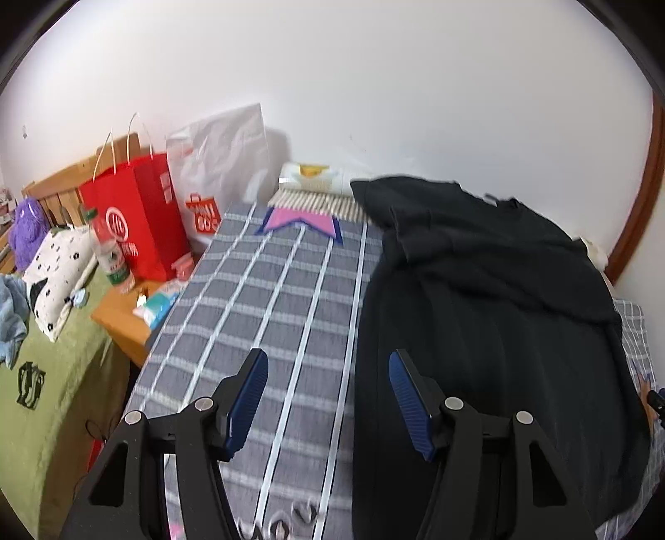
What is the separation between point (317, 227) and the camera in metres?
0.36

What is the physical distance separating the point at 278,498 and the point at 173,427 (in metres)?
0.12

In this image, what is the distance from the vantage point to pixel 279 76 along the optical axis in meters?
0.38

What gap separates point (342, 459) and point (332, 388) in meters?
0.06

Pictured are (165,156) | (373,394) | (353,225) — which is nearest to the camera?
(373,394)

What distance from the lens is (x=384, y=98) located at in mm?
387

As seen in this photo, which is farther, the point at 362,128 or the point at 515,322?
the point at 362,128

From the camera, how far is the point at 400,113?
402 mm

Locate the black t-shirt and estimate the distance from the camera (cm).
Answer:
(477, 312), 23.5 cm

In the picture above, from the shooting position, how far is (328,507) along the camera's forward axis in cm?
12.9

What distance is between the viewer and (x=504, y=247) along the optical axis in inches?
10.21

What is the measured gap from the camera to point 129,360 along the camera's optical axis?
571 millimetres

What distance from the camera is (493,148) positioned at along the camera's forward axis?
0.40 metres

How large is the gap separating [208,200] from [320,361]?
0.39m

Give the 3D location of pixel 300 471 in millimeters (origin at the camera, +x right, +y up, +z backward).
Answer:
(-20, -133, -148)

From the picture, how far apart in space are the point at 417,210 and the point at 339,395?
0.848 ft

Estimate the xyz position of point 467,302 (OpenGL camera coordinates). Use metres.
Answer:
(0.148, -0.016, -0.244)

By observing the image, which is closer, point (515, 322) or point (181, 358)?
point (181, 358)
